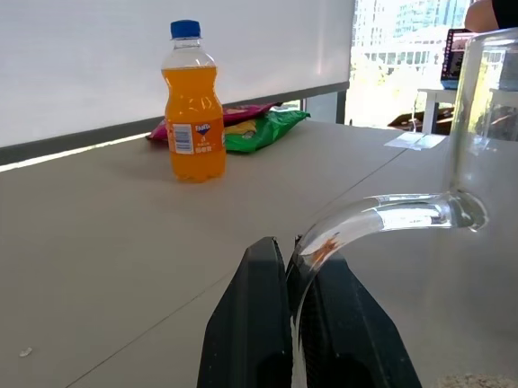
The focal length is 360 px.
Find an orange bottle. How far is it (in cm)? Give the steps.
Location: (195, 125)
Endpoints: (187, 20), (199, 182)
Size in pixels = √((199 − 187)² + (182 − 20)²) = 162 px
Actual size ≈ 16.9 cm
Depth = focal length × actual size ÷ size in pixels = 360 × 16.9 ÷ 162 = 37.6 cm
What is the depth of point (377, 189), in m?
0.37
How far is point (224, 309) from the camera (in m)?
0.07
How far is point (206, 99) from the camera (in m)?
0.38
